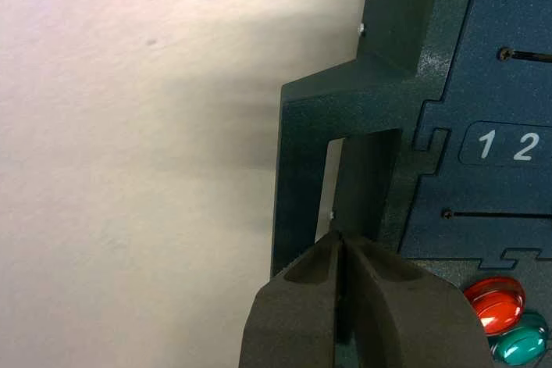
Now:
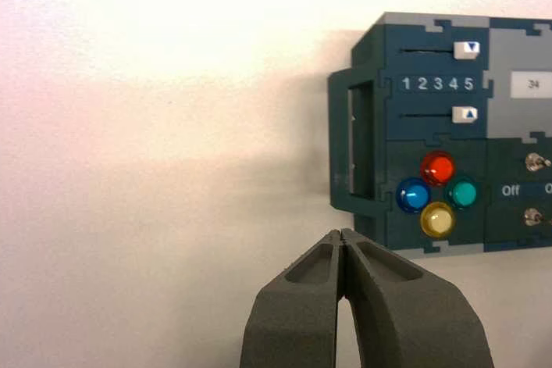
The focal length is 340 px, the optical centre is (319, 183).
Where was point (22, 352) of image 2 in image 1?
out of view
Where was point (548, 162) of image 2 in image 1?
out of view
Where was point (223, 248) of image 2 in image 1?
[225, 284]
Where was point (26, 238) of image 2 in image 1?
out of view
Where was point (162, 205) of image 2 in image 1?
[122, 226]
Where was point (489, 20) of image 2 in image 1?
out of view
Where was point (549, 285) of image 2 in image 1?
out of view
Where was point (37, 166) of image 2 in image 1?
out of view
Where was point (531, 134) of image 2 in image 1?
out of view
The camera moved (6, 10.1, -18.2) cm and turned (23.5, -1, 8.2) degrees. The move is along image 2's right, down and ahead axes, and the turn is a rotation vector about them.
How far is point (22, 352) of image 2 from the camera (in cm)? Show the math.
Same point in image 1: out of view, so can't triangulate
Depth by eye ≈ 35.5 cm
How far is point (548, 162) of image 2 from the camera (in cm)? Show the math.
Same point in image 1: out of view, so can't triangulate
Depth by eye ≈ 32.7 cm
